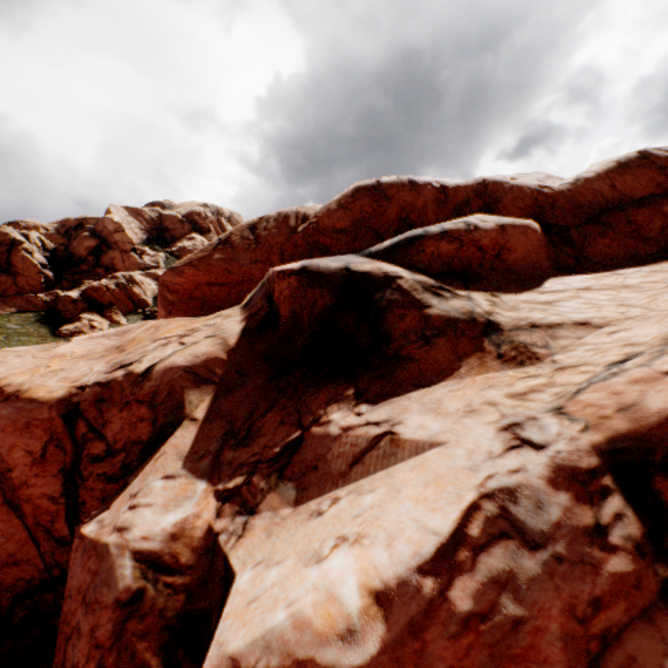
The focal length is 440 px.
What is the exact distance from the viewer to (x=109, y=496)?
13774 mm

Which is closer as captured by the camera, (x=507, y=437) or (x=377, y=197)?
(x=507, y=437)

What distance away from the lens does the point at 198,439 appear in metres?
12.7

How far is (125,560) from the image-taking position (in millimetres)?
9492

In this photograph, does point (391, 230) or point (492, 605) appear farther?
point (391, 230)

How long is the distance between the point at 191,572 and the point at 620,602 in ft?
26.6

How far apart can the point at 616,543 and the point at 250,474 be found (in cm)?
799

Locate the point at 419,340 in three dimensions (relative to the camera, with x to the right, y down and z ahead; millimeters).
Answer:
(2603, 185, 13069)

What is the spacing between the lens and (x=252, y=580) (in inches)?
321

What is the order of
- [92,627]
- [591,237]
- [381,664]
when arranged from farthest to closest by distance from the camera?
[591,237] → [92,627] → [381,664]

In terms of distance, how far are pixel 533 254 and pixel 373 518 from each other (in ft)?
43.6

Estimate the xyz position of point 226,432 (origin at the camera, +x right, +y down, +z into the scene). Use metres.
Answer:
(-3.08, 2.84, 12.87)

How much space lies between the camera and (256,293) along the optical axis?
19.0m

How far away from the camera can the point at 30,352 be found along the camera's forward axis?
61.1 feet

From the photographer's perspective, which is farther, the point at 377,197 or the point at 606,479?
the point at 377,197

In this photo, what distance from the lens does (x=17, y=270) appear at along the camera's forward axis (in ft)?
200

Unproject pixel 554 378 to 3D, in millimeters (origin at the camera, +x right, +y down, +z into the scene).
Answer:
(4977, 1004, 9640)

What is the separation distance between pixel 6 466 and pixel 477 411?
1530 cm

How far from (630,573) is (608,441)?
6.75 feet

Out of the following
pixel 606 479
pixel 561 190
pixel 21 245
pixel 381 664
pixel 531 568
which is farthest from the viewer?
pixel 21 245

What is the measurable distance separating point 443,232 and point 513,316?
526 centimetres

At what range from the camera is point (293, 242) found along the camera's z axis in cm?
2240

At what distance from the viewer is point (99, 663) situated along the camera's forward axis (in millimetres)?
8607
